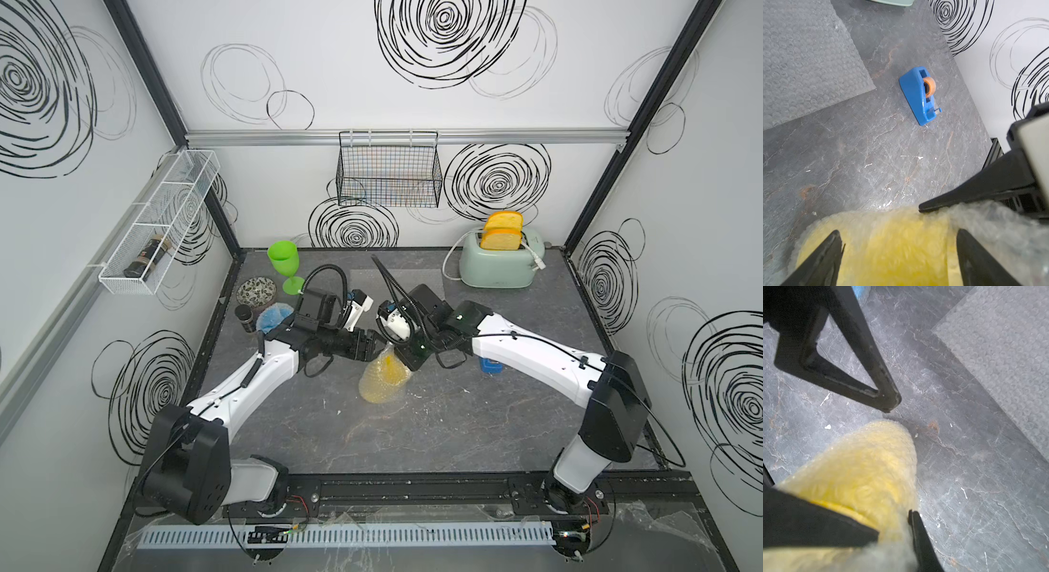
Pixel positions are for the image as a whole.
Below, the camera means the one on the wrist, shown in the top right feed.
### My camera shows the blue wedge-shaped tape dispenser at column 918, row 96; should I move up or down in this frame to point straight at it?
up

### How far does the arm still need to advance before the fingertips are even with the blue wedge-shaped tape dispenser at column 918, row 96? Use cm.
29.8

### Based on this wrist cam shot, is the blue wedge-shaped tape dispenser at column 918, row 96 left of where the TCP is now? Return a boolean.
false

